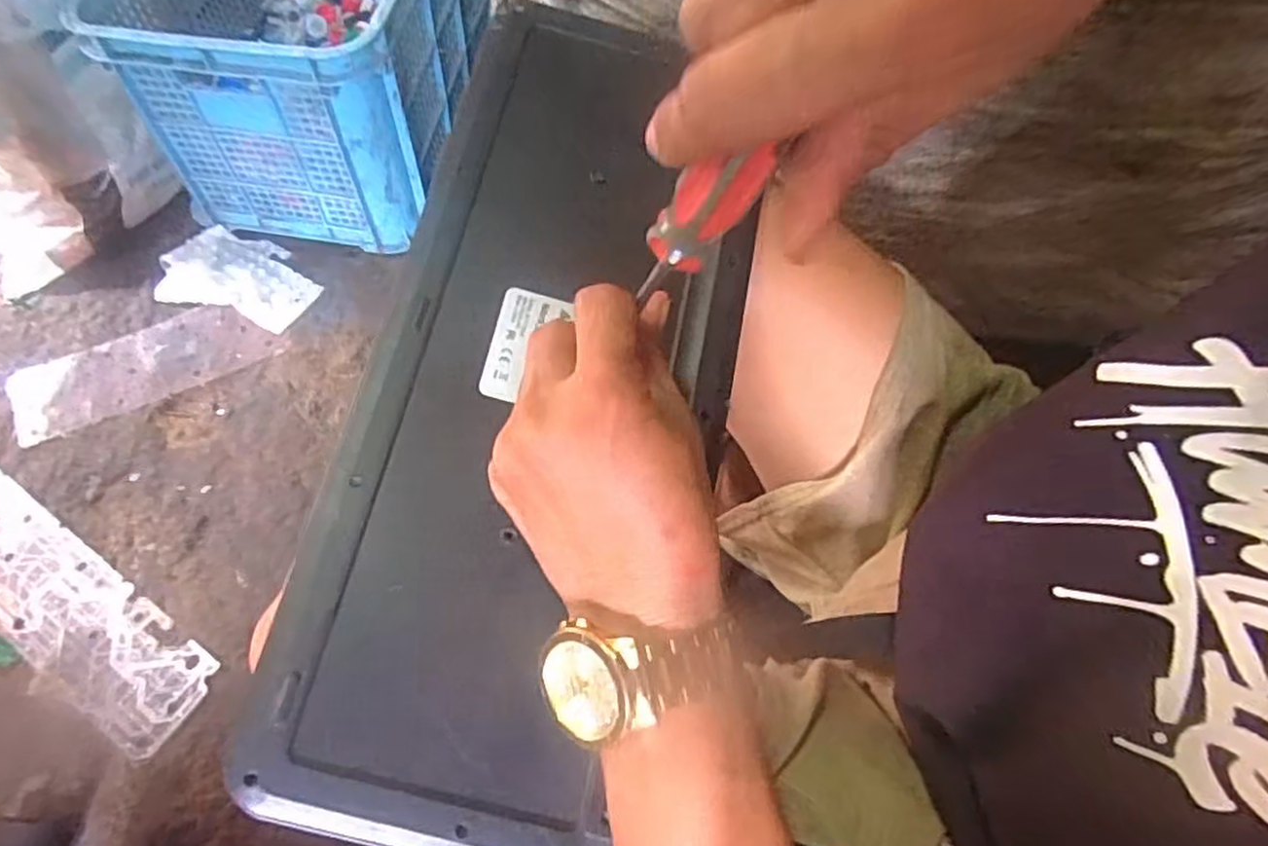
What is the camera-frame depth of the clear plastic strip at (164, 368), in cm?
92.8
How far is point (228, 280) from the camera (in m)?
0.972
